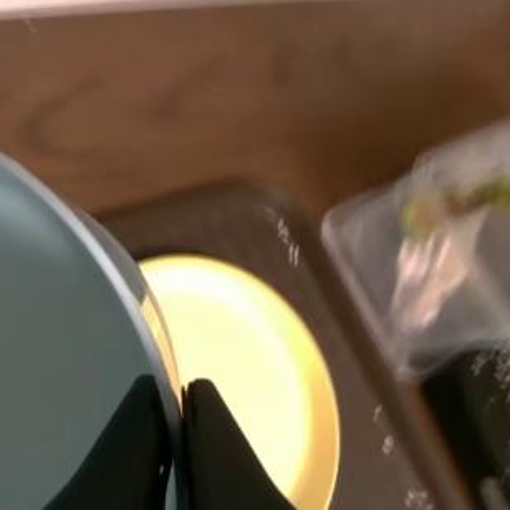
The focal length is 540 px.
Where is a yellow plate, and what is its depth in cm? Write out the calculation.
Position in the image: (244, 345)
Endpoints: (157, 258), (339, 457)
Apparent size = √((339 - 157)² + (457 - 258)²) = 270 px
True size ≈ 16.8 cm
Depth = focal length · true size / apparent size = 540 · 16.8 / 270 = 33.6 cm
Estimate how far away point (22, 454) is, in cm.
12.7
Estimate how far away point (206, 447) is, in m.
0.067
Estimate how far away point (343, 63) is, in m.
0.531
